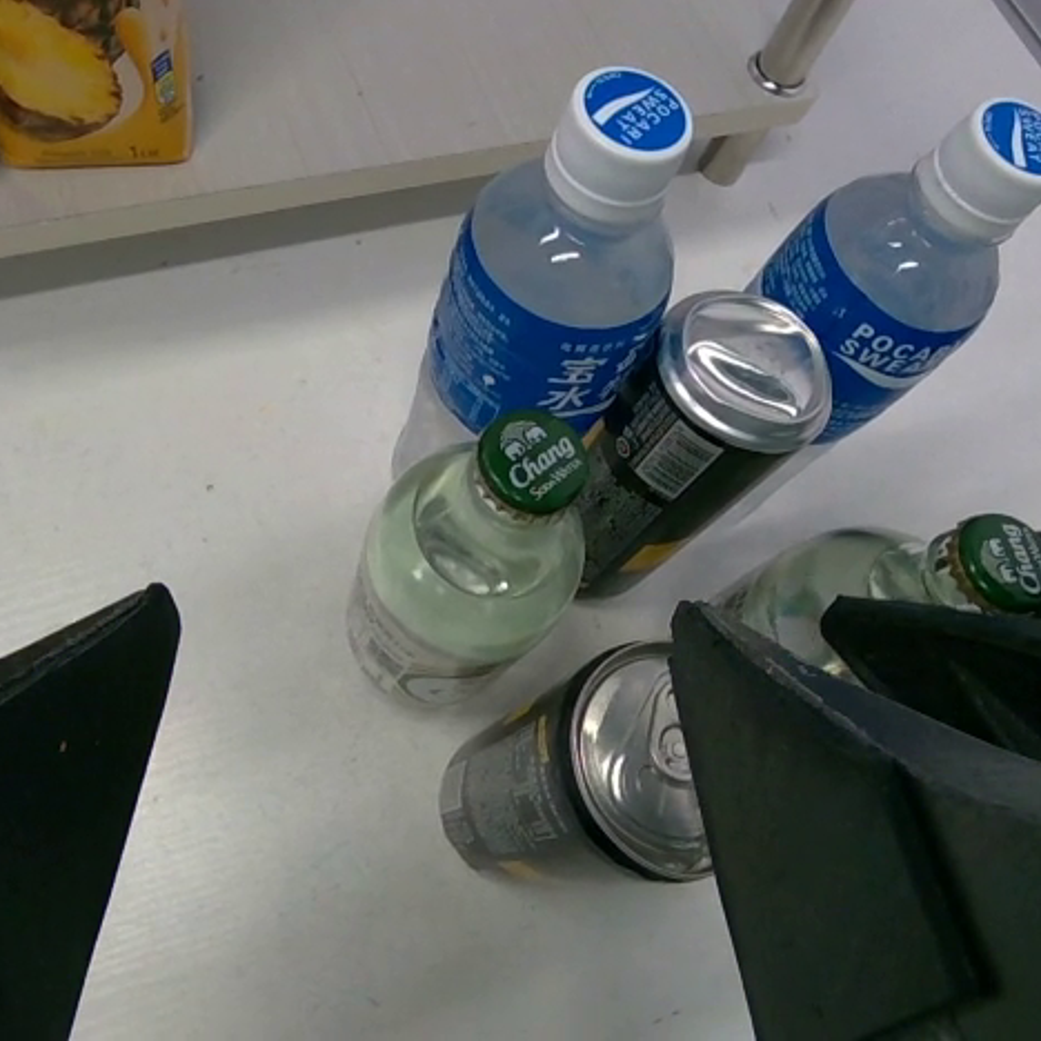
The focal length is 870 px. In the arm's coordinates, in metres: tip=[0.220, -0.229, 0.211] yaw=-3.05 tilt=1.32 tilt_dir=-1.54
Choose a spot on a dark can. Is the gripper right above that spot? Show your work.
Dark can: pixel (574, 786)
Spot straight below the gripper: (324, 777)
Gap right in the picture ≈ 0.046 m
Gap up in the picture ≈ -0.019 m
Picture right, in the arm's axes = (cos(yaw), sin(yaw)) = (cos(-3.05), sin(-3.05)) = (-0.996, -0.091)
Picture up, in the arm's axes = (-sin(yaw), cos(yaw)) = (0.091, -0.996)
Move = gap right × picture right + gap up × picture up = 0.046 × (-0.996, -0.091) + (-0.019) × (0.091, -0.996) = (-0.048, 0.015) m
Target = tip + move = (0.220, -0.229) + (-0.048, 0.015) = (0.172, -0.214) m
Distance to move = √((-0.048)² + 0.015²) = 0.050 m
Lined up (within 0.02 m)? 0.050 ≥ 0.02, so no
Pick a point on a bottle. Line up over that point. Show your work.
Bottle: pixel (554, 294)
Spot straight below the gripper: (324, 777)
Gap right in the picture ≈ 0.037 m
Gap up in the picture ≈ 0.099 m
Picture right, in the arm's axes = (cos(yaw), sin(yaw)) = (cos(-3.05), sin(-3.05)) = (-0.996, -0.091)
Picture up, in the arm's axes = (-sin(yaw), cos(yaw)) = (0.091, -0.996)
Move = gap right × picture right + gap up × picture up = 0.037 × (-0.996, -0.091) + 0.099 × (0.091, -0.996) = (-0.028, -0.102) m
Target = tip + move = (0.220, -0.229) + (-0.028, -0.102) = (0.192, -0.331) m
Distance to move = √((-0.028)² + (-0.102)²) = 0.106 m
Lined up to begin with (within 0.02 m)? 0.106 ≥ 0.02, so no
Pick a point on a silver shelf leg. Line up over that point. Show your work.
Silver shelf leg: pixel (781, 63)
Spot straight below the gripper: (324, 777)
Gap right in the picture ≈ 0.186 m
Gap up in the picture ≈ 0.327 m
Picture right, in the arm's axes = (cos(yaw), sin(yaw)) = (cos(-3.05), sin(-3.05)) = (-0.996, -0.091)
Picture up, in the arm's axes = (-sin(yaw), cos(yaw)) = (0.091, -0.996)
Move = gap right × picture right + gap up × picture up = 0.186 × (-0.996, -0.091) + 0.327 × (0.091, -0.996) = (-0.155, -0.343) m
Target = tip + move = (0.220, -0.229) + (-0.155, -0.343) = (0.065, -0.572) m
Distance to move = √((-0.155)² + (-0.343)²) = 0.376 m
Lined up to begin with (within 0.02 m)? 0.376 ≥ 0.02, so no
